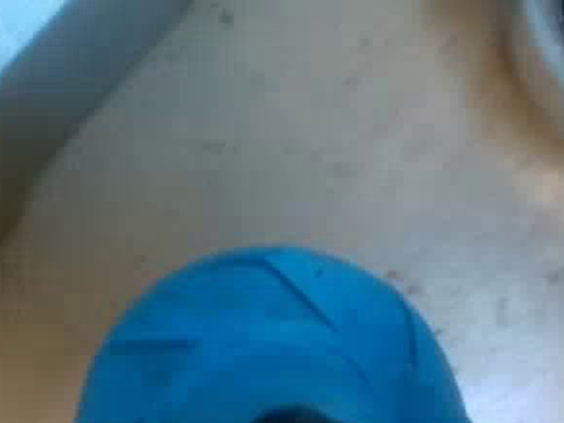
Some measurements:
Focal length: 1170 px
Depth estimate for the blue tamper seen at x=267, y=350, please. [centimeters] ~12.3 centimeters
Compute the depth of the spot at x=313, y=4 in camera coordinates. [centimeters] ~23.0 centimeters
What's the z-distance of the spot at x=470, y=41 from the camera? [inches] ~9.0 inches
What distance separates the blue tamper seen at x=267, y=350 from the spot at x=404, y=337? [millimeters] ~27 millimeters
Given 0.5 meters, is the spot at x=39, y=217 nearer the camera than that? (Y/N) Y
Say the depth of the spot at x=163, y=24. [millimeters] ~215 millimeters
